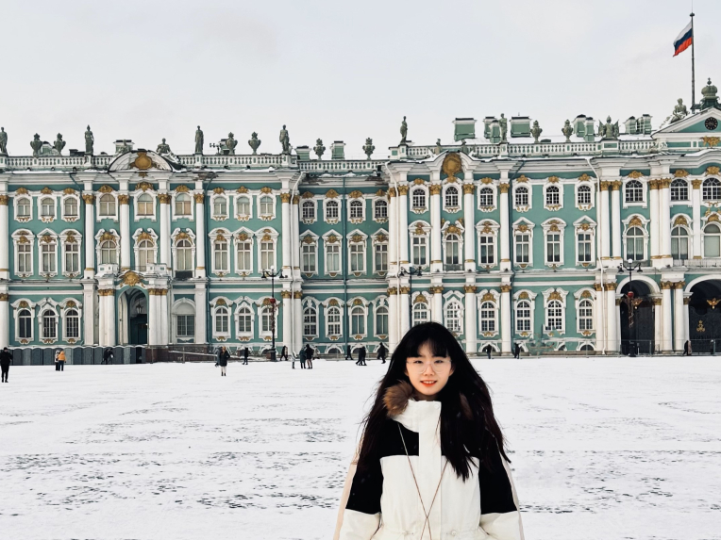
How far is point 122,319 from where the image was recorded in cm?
6258

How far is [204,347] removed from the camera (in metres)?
62.1

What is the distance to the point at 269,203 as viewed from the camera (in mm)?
64606

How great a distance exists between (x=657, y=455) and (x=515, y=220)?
51.0 m

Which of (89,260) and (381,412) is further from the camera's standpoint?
(89,260)

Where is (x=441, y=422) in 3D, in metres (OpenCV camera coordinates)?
(0.39, 0.74, 4.56)

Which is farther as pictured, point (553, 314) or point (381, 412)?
point (553, 314)

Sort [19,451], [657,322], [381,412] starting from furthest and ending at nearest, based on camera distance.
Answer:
[657,322], [19,451], [381,412]

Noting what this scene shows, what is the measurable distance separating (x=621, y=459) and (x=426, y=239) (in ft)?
165

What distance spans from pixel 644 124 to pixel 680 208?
368 inches

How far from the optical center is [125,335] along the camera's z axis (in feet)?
207

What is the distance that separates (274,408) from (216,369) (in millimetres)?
25699

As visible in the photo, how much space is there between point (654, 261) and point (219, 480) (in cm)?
5454

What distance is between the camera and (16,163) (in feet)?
212

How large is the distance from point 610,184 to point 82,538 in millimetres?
57892

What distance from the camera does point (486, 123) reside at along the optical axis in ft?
222

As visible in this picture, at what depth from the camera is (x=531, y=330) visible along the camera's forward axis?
63097 mm

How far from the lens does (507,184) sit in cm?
6287

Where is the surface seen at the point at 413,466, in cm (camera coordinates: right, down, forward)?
(26, 95, 451)

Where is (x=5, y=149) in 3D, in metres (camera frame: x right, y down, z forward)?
(-24.61, -8.37, 65.05)

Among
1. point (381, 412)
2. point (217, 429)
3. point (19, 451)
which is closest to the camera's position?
point (381, 412)

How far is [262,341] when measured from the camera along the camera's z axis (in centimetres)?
6429

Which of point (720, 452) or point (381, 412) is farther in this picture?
point (720, 452)
